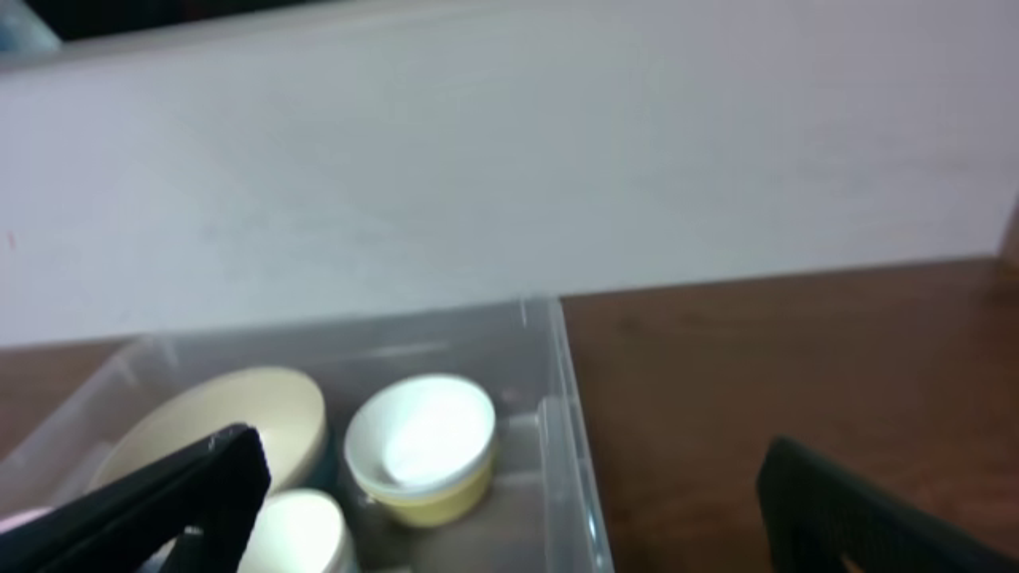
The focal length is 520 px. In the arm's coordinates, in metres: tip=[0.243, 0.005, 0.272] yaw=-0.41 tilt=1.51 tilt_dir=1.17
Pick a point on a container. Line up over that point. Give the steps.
Container: at (532, 530)
Going straight down, the gripper lands: below the picture
Error right in the picture: about -0.030 m
Error up in the picture: about 0.189 m
Picture right, in the arm's axes = (cos(yaw), sin(yaw)) = (cos(-0.41), sin(-0.41)) = (0.917, -0.399)
Picture up, in the arm's axes = (-sin(yaw), cos(yaw)) = (0.399, 0.917)
Move = error right * picture right + error up * picture up = -0.030 * (0.917, -0.399) + 0.189 * (0.399, 0.917) = (0.048, 0.185) m
Goal = tip + move = (0.243, 0.005) + (0.048, 0.185) = (0.291, 0.190) m
Distance to move = sqrt(0.048^2 + 0.185^2) = 0.191 m
Already lined up (within 0.02 m)? 0.191 >= 0.02, so no
